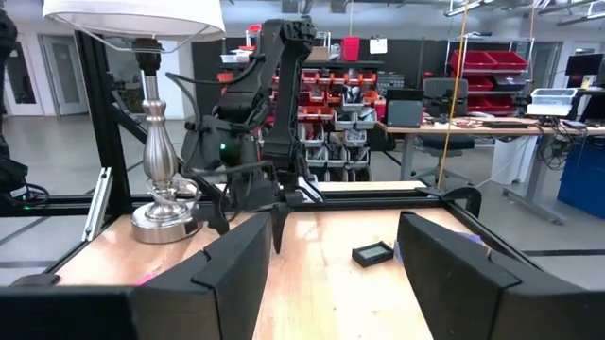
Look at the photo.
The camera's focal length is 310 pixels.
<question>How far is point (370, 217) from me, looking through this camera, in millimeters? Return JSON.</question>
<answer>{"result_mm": 627}</answer>
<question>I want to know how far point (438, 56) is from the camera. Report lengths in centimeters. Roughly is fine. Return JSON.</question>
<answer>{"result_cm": 425}</answer>
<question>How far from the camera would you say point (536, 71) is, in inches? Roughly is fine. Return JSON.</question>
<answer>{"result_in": 178}</answer>
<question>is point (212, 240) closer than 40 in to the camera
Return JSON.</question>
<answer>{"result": true}</answer>
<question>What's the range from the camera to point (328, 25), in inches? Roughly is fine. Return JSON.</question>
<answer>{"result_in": 180}</answer>
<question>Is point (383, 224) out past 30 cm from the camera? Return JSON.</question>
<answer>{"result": true}</answer>
